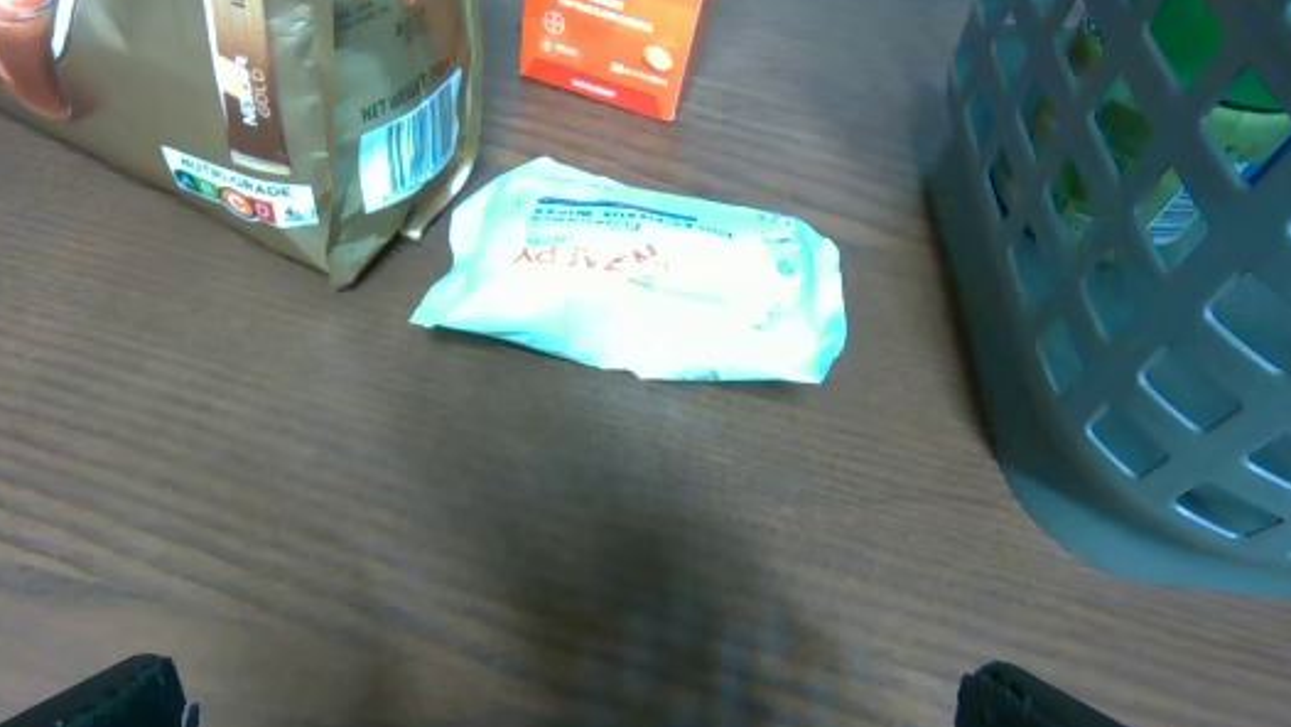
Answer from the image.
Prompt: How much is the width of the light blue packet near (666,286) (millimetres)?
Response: 56

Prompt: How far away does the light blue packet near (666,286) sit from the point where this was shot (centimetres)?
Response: 23.4

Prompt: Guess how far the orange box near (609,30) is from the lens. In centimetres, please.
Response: 30.2

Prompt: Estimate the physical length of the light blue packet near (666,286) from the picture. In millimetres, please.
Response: 126

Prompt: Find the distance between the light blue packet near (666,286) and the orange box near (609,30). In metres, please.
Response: 0.129

